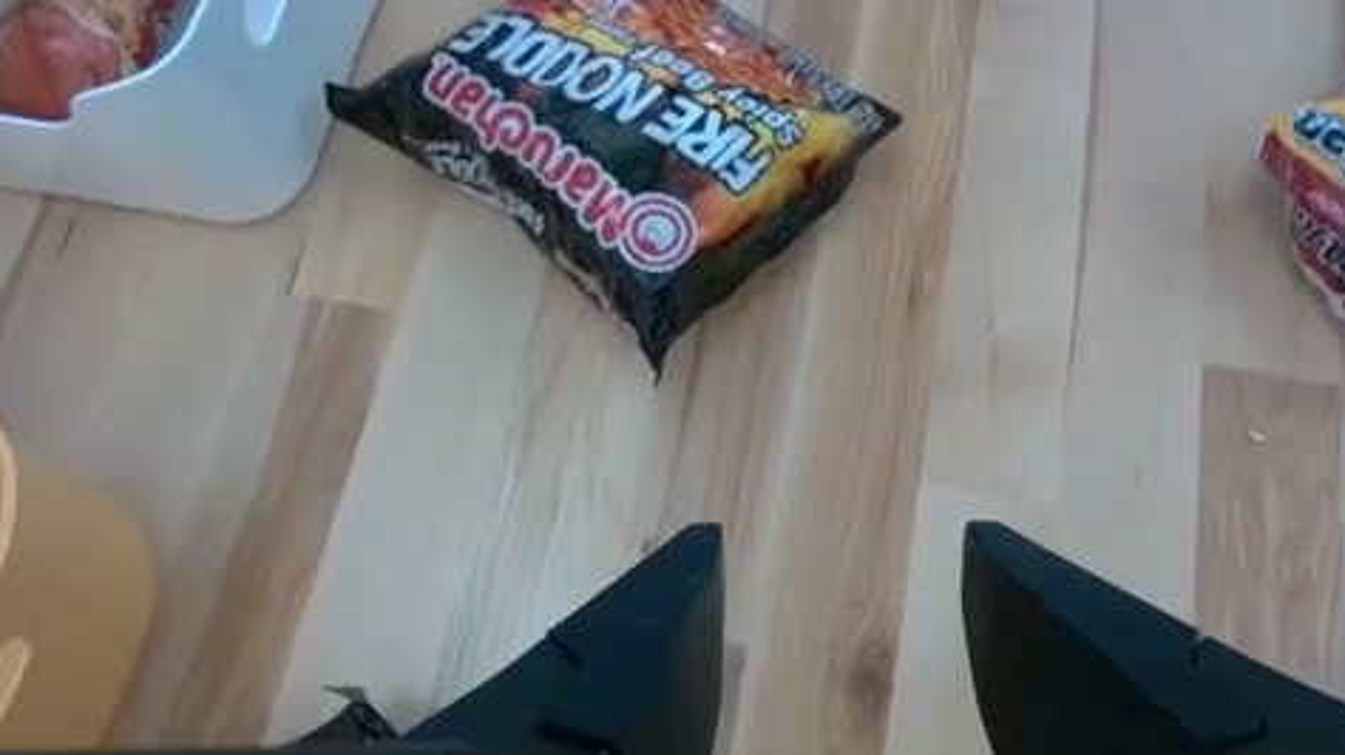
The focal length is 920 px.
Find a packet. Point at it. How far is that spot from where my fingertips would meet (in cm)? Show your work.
Where the fingertips would meet: pixel (842, 569), depth ~ 11.0 cm
Packet: pixel (665, 140), depth ~ 26.9 cm
Ahead = object depth - fingertip depth = 26.9 - 11.0 = 15.9 cm
Right of the fingertips ~ -3.7 cm
Down from the fingertips ~ -9.7 cm
Total distance = sqrt(ahead**2 + right**2 + down**2) = sqrt(15.9**2 + (-3.7)**2 + (-9.7)**2) = 19.0 cm
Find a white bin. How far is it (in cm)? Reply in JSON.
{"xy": [191, 140], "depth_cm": 25.8}
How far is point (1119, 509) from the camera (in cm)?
28.6
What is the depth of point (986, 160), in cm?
32.6
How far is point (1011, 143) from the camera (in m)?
0.33
